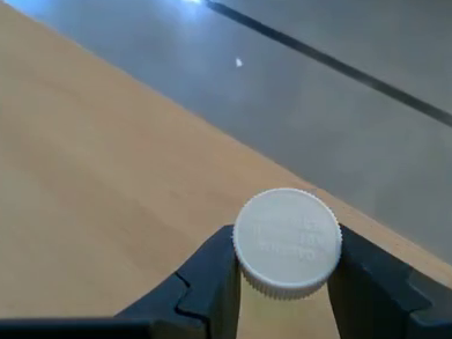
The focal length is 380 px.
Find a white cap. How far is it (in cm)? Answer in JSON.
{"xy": [287, 238], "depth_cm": 8.9}
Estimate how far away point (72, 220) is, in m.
0.17
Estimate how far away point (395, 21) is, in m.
1.97
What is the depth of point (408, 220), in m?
1.30
